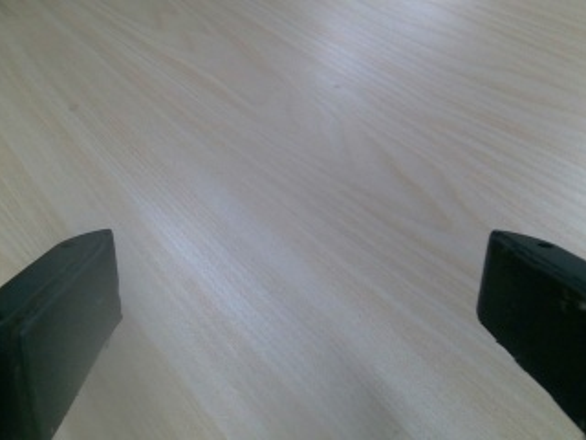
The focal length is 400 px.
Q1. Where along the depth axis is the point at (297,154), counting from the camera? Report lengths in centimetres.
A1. About 21.4 centimeters.

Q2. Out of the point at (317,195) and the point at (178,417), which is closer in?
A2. That would be the point at (178,417).

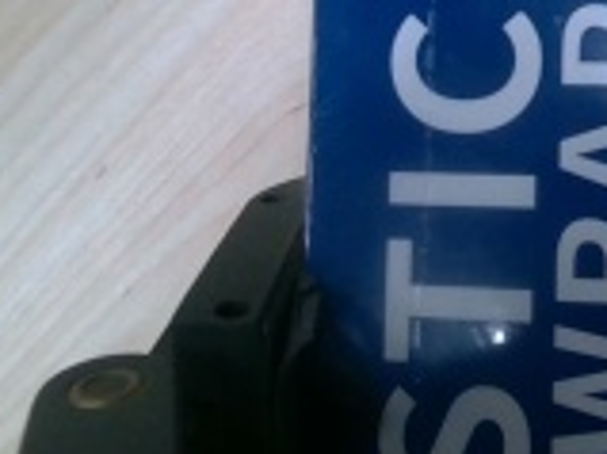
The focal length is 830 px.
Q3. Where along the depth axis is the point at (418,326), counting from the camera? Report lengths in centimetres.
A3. About 8.1 centimeters.

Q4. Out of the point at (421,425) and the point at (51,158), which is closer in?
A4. That would be the point at (421,425).

